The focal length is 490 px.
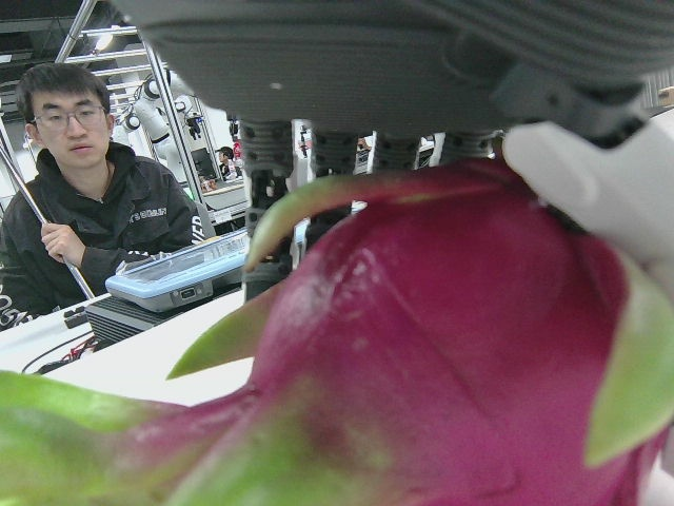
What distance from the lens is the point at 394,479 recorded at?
8.0 cm

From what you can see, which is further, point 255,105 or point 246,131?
point 246,131

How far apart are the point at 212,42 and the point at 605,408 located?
85 millimetres

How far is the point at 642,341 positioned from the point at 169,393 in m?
0.282

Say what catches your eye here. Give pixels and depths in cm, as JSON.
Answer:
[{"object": "grey-blue pendant", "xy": [180, 276], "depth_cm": 53.6}, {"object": "magenta dragon fruit", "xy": [442, 359], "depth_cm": 8.1}]

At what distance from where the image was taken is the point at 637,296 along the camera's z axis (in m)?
0.080

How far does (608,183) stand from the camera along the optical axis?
0.250 ft

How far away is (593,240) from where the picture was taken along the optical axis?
84 millimetres

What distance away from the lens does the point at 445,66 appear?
0.074 metres

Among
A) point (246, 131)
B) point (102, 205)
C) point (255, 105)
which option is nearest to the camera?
point (255, 105)

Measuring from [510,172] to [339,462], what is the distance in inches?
2.45

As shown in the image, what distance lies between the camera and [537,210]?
90mm

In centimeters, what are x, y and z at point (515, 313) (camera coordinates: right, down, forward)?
(3.0, 1.1, 8.2)

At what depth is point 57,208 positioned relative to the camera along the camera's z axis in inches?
43.41

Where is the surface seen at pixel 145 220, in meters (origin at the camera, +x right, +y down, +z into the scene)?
(-0.470, -0.074, 1.187)

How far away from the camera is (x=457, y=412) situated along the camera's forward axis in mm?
80

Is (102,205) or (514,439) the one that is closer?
(514,439)

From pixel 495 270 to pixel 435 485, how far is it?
0.121 ft
